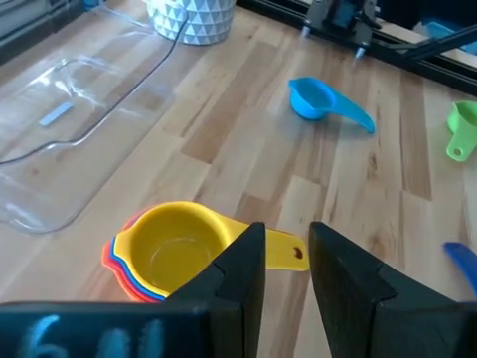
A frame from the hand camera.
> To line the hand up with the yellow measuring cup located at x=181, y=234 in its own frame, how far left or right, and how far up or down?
Move 7.4 cm to the left and 7.0 cm down.
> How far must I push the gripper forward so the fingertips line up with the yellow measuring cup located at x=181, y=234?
About 12.7 cm along the axis.
